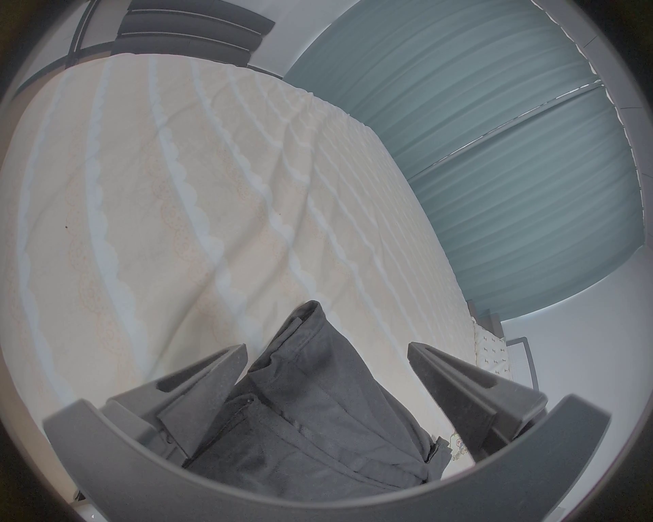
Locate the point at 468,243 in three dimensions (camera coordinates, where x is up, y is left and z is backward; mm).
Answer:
(149, -1199, -1229)

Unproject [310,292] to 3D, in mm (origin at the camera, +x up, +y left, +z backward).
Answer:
(-32, 16, -182)

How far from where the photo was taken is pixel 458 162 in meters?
1.015

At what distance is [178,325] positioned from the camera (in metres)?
0.093

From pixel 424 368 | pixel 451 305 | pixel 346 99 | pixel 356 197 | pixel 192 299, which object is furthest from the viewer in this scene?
pixel 346 99

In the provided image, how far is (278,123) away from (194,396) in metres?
0.359

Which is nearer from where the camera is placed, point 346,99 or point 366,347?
point 366,347

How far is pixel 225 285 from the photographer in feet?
0.415

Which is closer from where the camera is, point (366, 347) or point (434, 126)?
point (366, 347)

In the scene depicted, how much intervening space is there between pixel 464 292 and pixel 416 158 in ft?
4.310

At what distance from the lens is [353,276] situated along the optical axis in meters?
0.241

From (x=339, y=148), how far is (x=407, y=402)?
0.560 meters

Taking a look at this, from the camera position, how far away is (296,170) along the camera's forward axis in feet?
0.767

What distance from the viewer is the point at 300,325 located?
151 millimetres

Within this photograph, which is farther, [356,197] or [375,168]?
[375,168]

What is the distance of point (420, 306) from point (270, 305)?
0.374 metres

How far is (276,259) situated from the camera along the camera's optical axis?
0.166 m

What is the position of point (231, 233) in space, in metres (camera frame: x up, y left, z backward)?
(0.024, 0.083, -0.143)

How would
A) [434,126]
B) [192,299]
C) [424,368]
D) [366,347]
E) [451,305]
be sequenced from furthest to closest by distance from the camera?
1. [434,126]
2. [451,305]
3. [366,347]
4. [192,299]
5. [424,368]

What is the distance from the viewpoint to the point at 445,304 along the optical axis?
1.939ft

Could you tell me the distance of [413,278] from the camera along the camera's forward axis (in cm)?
41.2

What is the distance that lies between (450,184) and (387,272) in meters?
1.319
